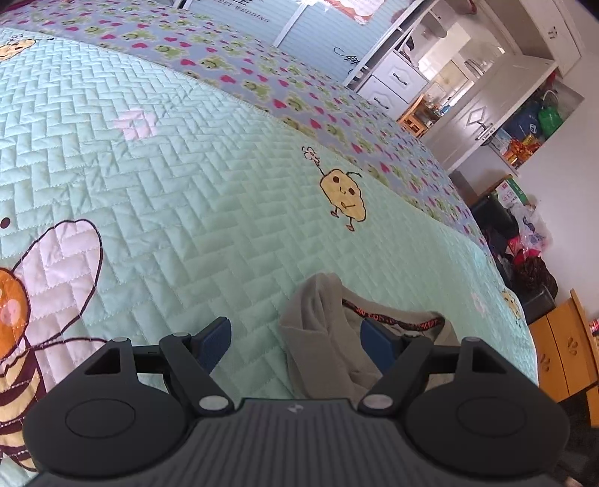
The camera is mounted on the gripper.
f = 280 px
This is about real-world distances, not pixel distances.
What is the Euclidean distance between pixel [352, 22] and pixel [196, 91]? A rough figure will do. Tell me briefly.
Around 170 cm.
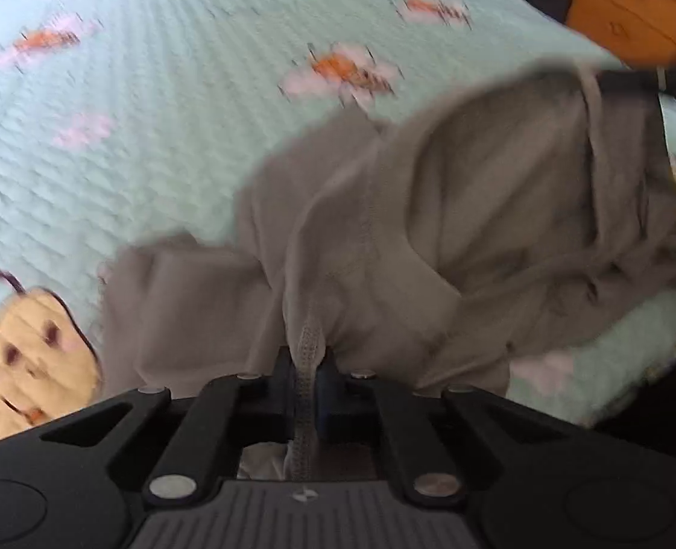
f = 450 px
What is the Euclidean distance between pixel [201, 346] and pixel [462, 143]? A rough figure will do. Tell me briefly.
Around 14 cm.
